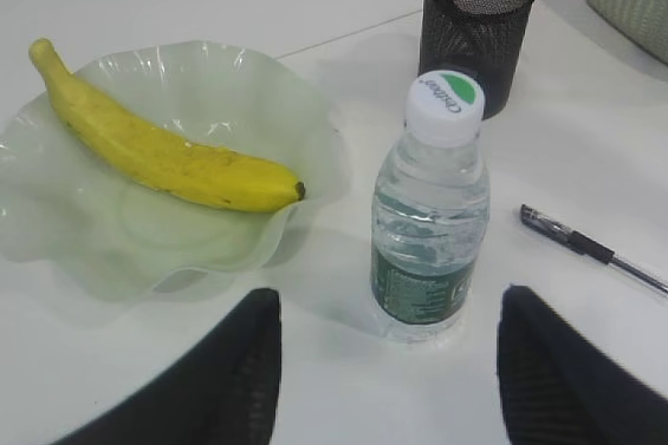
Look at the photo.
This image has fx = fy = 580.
Prompt: Please work out how wide the bottle seen at (432, 183) is.
Response: 5.6 centimetres

